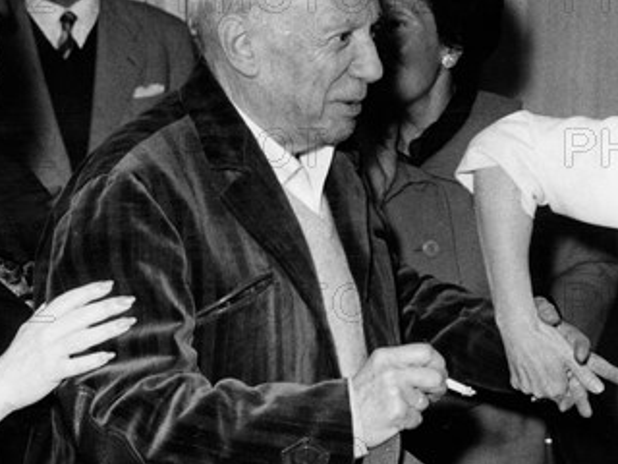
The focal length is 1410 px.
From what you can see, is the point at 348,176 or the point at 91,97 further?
the point at 91,97

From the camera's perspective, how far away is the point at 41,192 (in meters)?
1.90

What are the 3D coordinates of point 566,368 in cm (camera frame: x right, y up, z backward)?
(32, -17, -173)

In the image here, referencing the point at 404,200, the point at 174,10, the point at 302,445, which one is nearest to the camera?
the point at 302,445

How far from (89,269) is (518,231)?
0.54 meters

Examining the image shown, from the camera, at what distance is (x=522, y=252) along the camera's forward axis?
1.71 metres

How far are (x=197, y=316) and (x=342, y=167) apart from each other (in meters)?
0.38

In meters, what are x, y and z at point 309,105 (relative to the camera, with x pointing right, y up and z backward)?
(0.00, 0.15, -1.67)

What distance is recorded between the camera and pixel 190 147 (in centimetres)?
156

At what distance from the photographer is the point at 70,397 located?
4.78ft

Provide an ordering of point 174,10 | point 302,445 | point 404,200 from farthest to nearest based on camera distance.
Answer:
point 174,10 > point 404,200 > point 302,445

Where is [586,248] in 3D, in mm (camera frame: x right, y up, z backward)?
(471, -28, -2387)

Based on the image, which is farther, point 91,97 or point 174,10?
point 174,10

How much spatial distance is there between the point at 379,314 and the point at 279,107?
279 mm

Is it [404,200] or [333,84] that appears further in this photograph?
[404,200]

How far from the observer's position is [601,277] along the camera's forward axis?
2.34 metres

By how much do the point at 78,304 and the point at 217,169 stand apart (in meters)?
0.23

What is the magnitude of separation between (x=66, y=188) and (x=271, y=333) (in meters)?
0.27

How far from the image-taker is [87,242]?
1.45 m

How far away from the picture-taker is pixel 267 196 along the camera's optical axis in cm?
157

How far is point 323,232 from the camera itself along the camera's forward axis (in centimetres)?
169

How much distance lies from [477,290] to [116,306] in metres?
1.02

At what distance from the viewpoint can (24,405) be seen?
152cm
